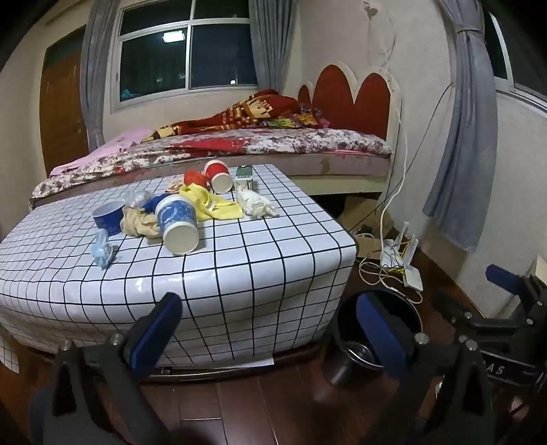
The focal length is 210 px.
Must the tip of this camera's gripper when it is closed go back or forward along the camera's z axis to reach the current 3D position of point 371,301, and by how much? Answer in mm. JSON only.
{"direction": "back", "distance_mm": 39}

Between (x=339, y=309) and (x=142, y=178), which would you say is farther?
(x=142, y=178)

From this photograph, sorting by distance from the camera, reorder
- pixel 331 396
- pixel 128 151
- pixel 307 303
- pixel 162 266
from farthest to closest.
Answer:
pixel 128 151
pixel 331 396
pixel 307 303
pixel 162 266

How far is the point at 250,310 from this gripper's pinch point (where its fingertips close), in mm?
191

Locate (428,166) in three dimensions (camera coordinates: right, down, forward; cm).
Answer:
(78.7, -32.7, 75.6)

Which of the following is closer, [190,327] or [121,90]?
[190,327]

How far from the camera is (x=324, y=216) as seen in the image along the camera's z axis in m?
0.383

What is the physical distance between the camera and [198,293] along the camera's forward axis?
25.7cm

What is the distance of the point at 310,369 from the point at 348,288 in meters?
0.398

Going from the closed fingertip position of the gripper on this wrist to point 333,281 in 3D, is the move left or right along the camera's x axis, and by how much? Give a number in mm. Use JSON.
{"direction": "right", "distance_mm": 111}

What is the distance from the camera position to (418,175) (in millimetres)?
834

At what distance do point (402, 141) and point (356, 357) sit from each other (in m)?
1.083

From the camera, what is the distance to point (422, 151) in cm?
77.4

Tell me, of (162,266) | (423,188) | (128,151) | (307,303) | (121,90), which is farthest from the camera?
(121,90)

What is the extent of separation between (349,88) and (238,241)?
1.407 m

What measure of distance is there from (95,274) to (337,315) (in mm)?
476

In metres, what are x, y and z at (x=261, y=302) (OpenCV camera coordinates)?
(-0.008, 0.101, 0.297)

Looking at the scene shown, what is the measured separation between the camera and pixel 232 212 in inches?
15.48

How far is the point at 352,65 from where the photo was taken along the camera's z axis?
1.022m

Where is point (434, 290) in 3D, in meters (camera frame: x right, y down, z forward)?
(0.794, 0.267, 0.737)

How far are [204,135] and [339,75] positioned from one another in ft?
3.542

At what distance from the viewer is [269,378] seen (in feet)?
1.638

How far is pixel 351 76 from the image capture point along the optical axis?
1046 millimetres

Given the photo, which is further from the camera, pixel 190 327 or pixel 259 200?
pixel 259 200

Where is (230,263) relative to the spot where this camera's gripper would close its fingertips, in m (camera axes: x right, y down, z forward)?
(-0.048, 0.005, 0.147)

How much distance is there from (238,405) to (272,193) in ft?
1.857

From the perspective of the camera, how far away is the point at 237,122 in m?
1.483
